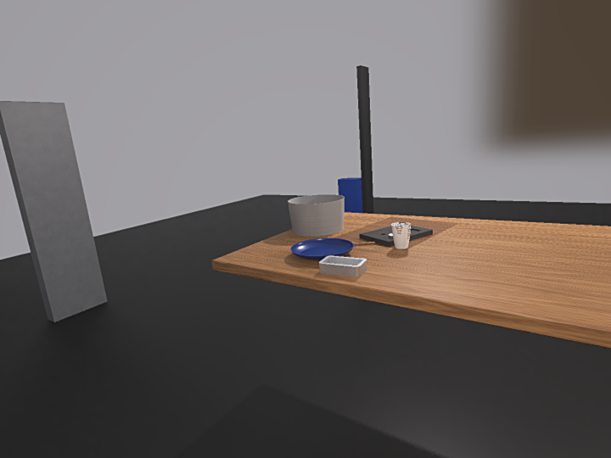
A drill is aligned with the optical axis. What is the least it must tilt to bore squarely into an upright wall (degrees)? approximately 13 deg
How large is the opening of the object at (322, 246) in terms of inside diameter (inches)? approximately 6.5 inches
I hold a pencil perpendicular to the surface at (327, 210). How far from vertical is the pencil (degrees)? approximately 87 deg
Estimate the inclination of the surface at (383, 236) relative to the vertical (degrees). approximately 87 deg
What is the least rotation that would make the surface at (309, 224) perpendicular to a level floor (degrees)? approximately 4 deg
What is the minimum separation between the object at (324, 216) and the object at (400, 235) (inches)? approximately 9.2 inches
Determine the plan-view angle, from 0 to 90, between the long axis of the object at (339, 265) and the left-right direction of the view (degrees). approximately 28 deg
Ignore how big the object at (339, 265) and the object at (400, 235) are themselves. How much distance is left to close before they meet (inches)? approximately 6.5 inches
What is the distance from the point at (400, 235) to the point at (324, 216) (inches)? approximately 11.1 inches
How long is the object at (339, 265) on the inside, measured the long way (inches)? approximately 3.4 inches
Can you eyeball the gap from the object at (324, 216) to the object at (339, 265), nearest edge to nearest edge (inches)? approximately 11.3 inches
